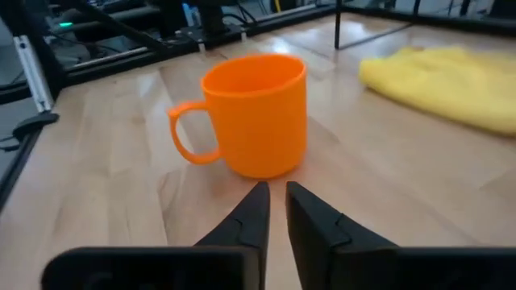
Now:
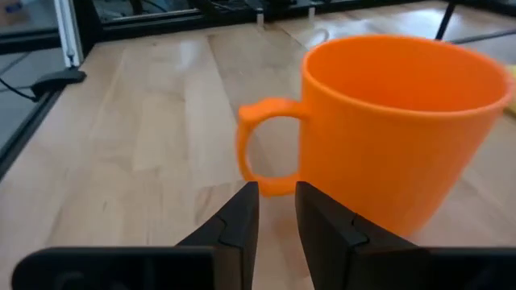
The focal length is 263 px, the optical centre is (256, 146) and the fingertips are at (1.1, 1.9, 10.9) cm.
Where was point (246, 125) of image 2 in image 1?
[172, 119]
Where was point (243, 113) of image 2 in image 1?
[170, 113]
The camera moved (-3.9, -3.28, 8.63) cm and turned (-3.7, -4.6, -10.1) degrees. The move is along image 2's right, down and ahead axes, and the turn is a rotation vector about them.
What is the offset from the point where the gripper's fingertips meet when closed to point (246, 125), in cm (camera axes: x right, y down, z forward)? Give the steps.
Same point in image 1: (172, 119)
Lens distortion: small
Without the rotation = (172, 119) rotated by (3.7, 4.6, 10.1) degrees = (201, 90)
Shift in x = 201 - 246 = -45 px
Pixels from centre = 201 - 256 = -55 px
Depth = (focal length * move right - pixels from centre * move ahead) / shift = (263 * (-3.9) - (-55) * 8.63) / (-45) = (-1025.7 - (-474.65)) / (-45) = -551.05 / (-45) = 12.2 cm
Right of the camera = (x - centre x) * depth / focal length = (246 - 256) * 12.2 / 263 = -0.5 cm
Down from the camera = (y - centre y) * depth / focal length = (125 - 146) * 12.2 / 263 = -1.0 cm
From the fingertips = (right, down, depth) - fingertips = (-0.5, -1.0, 12.2) - (1.1, 1.9, 10.9) = (-1.6, -2.9, 1.3) cm
Would closing now pinch that exact spot? no
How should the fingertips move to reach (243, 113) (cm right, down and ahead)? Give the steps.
Same point in image 1: (170, 113)
Lens distortion: small
Without the rotation = (170, 113) rotated by (3.7, 4.6, 10.1) degrees = (200, 84)
Shift in x = 200 - 243 = -43 px
Pixels from centre = 200 - 256 = -56 px
Depth = (focal length * move right - pixels from centre * move ahead) / shift = (263 * (-3.9) - (-56) * 8.63) / (-43) = (-1025.7 - (-483.28)) / (-43) = -542.42 / (-43) = 12.6 cm
Right of the camera = (x - centre x) * depth / focal length = (243 - 256) * 12.6 / 263 = -0.6 cm
Down from the camera = (y - centre y) * depth / focal length = (113 - 146) * 12.6 / 263 = -1.6 cm
From the fingertips = (right, down, depth) - fingertips = (-0.6, -1.6, 12.6) - (1.1, 1.9, 10.9) = (-1.7, -3.5, 1.7) cm
Would closing now pinch that exact spot? no
